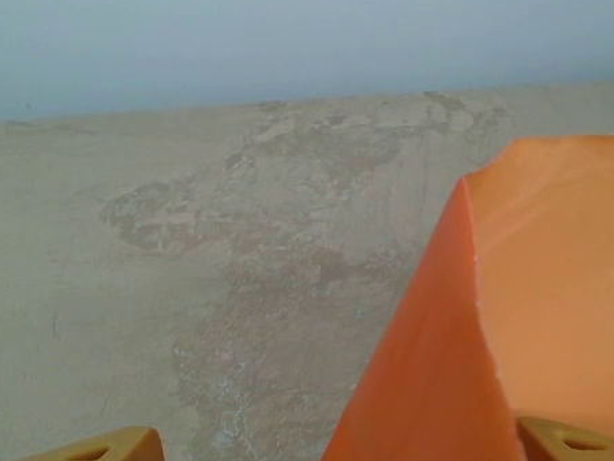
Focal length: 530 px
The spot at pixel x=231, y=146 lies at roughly 18 inches from the camera.
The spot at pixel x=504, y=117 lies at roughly 20 inches from the camera.
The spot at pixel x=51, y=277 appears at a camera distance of 13 inches.
